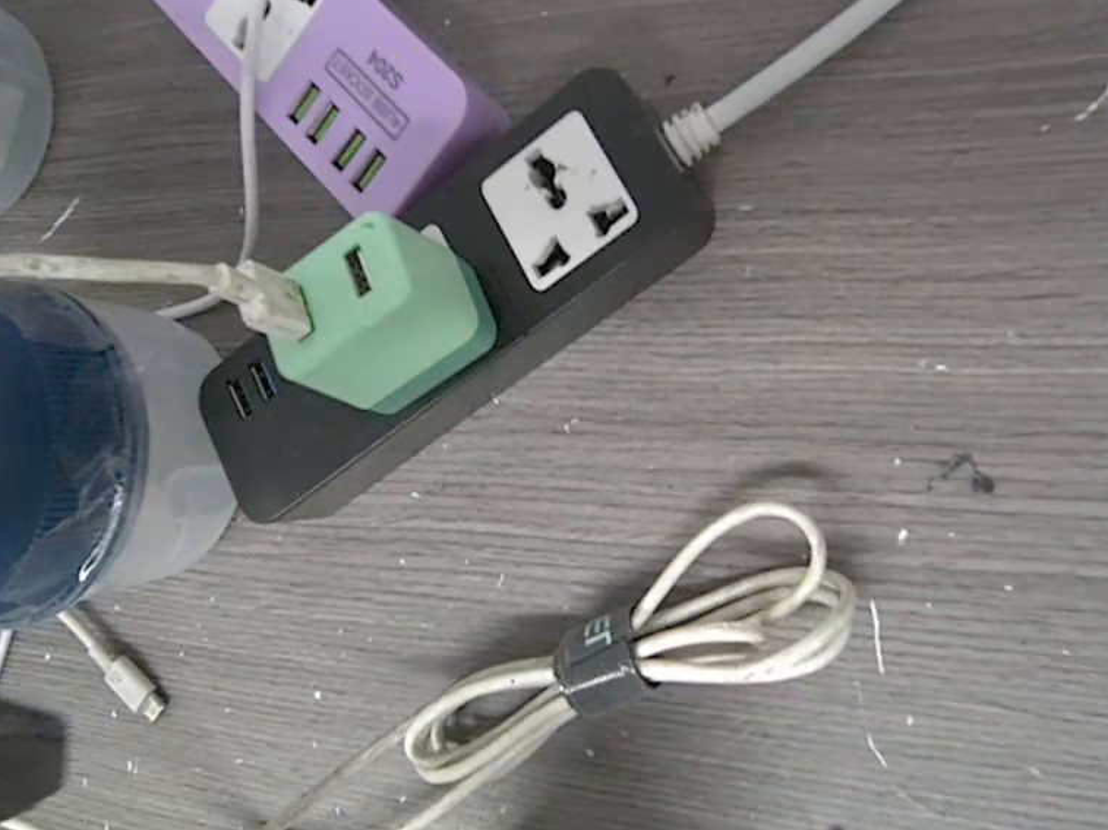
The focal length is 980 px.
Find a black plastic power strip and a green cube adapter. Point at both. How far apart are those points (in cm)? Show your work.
Black plastic power strip: at (299, 447), depth ~ 25.5 cm
Green cube adapter: at (395, 300), depth ~ 21.7 cm
Gap in the image plane ~ 4.6 cm
Depth gap = 25.5 - 21.7 = 3.8 cm
Straight-line distance = sqrt(gap in the image plane**2 + depth gap**2) = sqrt(4.6**2 + 3.8**2) = 6.0 cm
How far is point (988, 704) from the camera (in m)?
0.241
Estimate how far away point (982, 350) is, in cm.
24.8
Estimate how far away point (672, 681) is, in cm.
27.2
